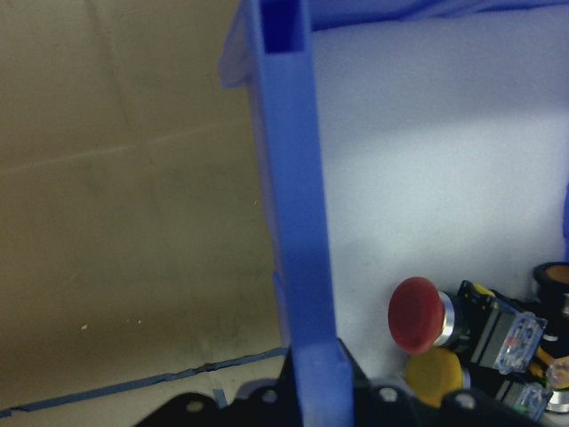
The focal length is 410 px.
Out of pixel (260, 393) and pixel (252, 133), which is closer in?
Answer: Pixel (260, 393) sits closer.
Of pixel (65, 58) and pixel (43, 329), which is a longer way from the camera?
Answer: I think pixel (43, 329).
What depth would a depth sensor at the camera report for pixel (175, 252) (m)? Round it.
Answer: Somewhere near 0.37 m.
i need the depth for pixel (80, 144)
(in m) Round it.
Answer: Estimated at 0.33 m.
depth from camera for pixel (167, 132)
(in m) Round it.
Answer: It's about 0.34 m away.
